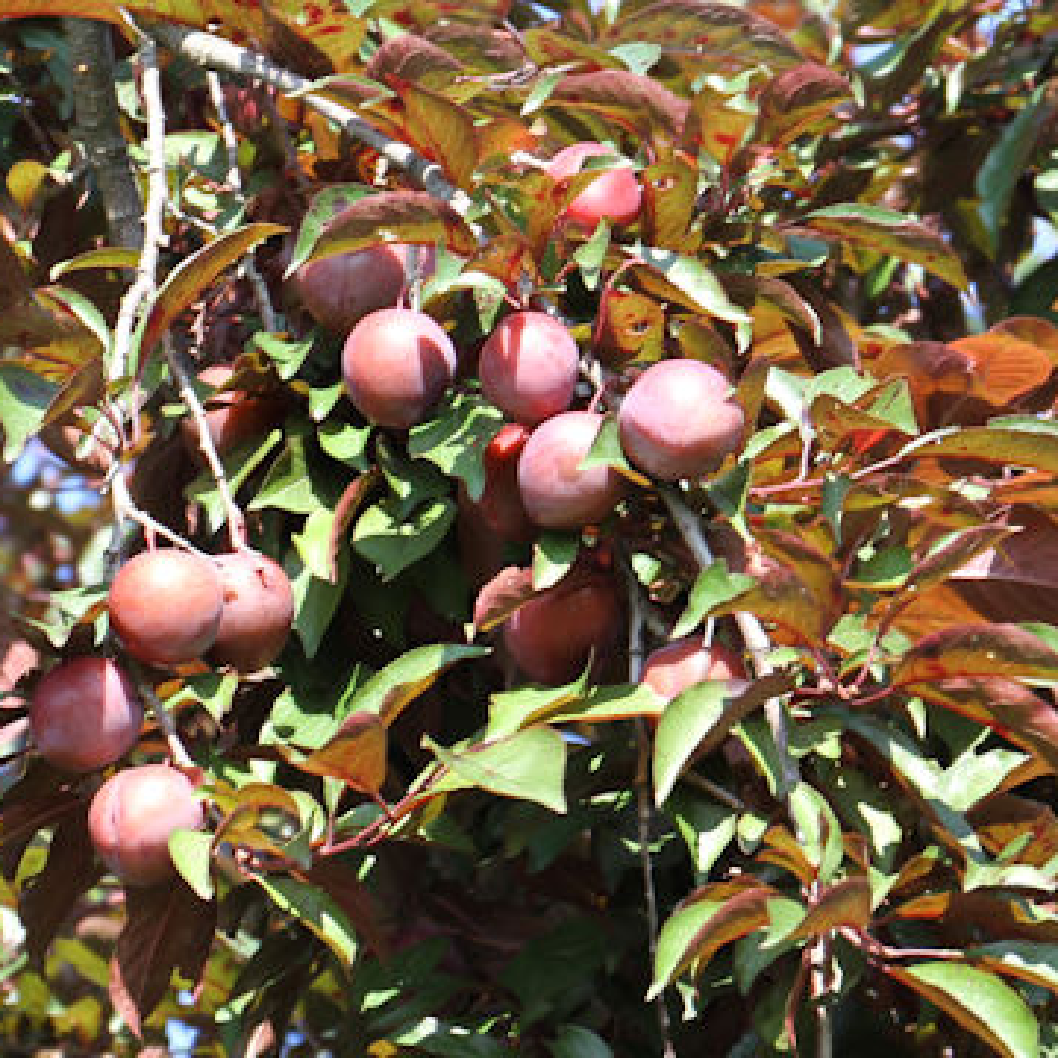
(1) Camera distance of the green leaf near (889, 236)? Give it in centimeters.
Solution: ~100.6 cm
(2) Camera distance of the cluster of plums near (506, 504)? Give it in centimeters.
Solution: ~93.5 cm
(3) Camera distance of the spot at pixel (903, 124)? Give it in centimeters.
Solution: ~136.3 cm
(4) Camera distance of the tree branch near (315, 101)? Give it in centimeters.
Solution: ~99.8 cm
